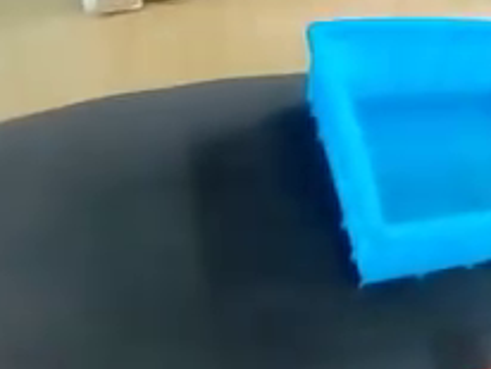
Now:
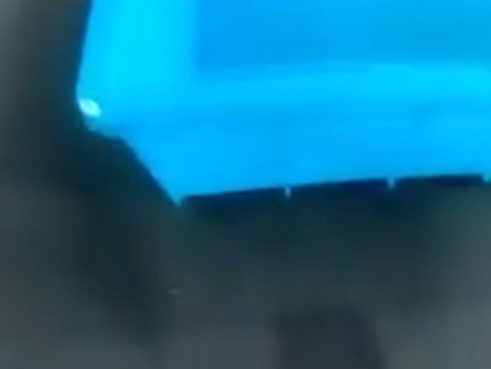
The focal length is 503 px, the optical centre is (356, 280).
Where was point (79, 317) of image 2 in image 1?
[313, 360]
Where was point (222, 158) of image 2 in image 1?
[403, 260]
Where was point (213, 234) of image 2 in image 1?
[384, 305]
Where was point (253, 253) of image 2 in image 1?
[408, 312]
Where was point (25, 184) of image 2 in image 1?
[249, 286]
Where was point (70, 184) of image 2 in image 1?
[285, 284]
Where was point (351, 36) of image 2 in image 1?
[428, 188]
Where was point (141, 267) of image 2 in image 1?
[347, 327]
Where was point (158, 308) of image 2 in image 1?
[362, 348]
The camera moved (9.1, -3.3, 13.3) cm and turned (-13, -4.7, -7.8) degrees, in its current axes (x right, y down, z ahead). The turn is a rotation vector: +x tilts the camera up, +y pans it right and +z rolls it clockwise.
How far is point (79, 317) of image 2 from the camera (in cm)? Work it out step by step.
Same point in image 1: (313, 360)
Lens distortion: too large to triangulate
Depth by eye ≈ 15.1 cm
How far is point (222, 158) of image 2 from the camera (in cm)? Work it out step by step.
Same point in image 1: (403, 260)
Lens distortion: too large to triangulate
Depth by eye ≈ 13.2 cm
